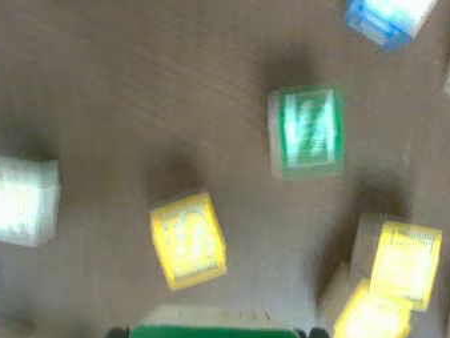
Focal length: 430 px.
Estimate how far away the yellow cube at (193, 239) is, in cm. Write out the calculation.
Real size ≈ 3.2 cm
Endpoints: (158, 252), (220, 231)
Size in pixels = sqrt((220 - 158)^2 + (252 - 231)^2) = 65 px
Distance from the camera = focal length * real size / size in pixels = 430 * 3.2 / 65 = 21.2 cm
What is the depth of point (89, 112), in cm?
23.2
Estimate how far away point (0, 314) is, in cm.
24.7
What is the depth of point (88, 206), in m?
0.239
